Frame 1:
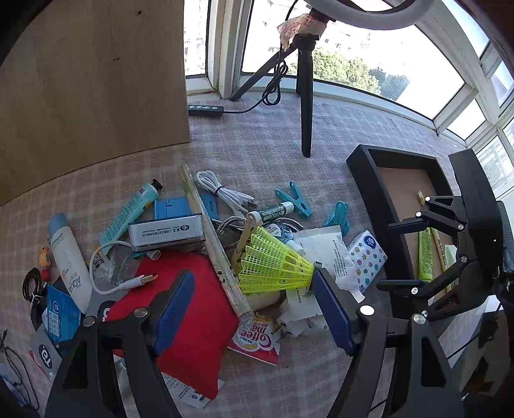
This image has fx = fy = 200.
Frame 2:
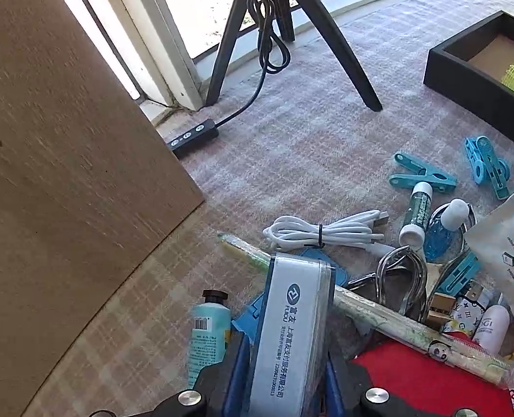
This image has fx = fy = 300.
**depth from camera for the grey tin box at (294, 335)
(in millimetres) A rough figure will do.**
94

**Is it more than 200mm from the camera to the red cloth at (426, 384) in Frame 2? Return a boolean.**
false

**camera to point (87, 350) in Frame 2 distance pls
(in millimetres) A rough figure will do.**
207

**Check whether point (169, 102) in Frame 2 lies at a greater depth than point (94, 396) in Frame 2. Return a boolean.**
true

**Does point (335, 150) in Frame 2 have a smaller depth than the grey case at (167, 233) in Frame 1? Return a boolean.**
false

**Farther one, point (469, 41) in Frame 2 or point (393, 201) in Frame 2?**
point (469, 41) in Frame 2

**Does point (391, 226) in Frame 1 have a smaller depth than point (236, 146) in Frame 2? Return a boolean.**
true

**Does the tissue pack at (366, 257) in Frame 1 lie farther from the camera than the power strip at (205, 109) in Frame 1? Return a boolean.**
false

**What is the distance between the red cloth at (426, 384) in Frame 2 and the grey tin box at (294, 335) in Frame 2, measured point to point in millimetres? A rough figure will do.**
73

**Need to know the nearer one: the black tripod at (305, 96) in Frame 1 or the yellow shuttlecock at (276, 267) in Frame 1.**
yellow shuttlecock

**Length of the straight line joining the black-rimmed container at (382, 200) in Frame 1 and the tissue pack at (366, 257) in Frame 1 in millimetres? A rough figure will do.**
91

